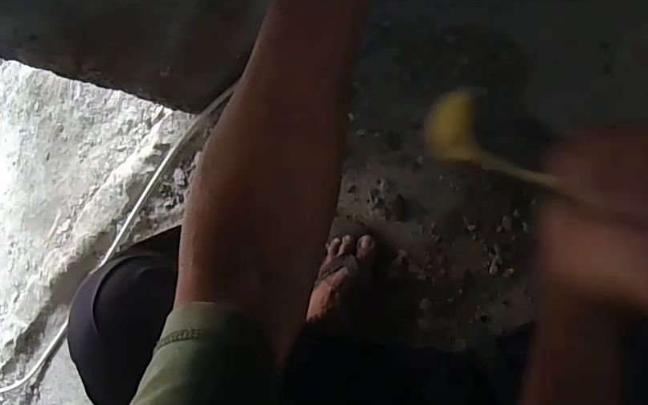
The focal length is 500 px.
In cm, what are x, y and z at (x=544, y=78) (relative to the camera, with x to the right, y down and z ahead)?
(32.9, -20.5, 69.7)

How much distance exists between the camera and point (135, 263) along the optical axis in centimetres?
34.4

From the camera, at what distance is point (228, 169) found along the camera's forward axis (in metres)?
0.27

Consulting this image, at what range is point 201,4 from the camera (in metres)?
0.53

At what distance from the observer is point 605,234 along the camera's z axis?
7.27 inches

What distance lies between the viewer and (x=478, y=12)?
2.422ft

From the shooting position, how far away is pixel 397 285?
73.9cm

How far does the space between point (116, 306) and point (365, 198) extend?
0.50 meters

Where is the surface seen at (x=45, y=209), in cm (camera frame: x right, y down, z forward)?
(-59.4, -1.4, 94.7)

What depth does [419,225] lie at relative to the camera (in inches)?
29.28

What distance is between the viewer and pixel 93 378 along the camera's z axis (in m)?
0.32

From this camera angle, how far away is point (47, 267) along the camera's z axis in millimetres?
891

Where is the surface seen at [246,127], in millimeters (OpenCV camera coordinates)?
(-42, -42, 269)
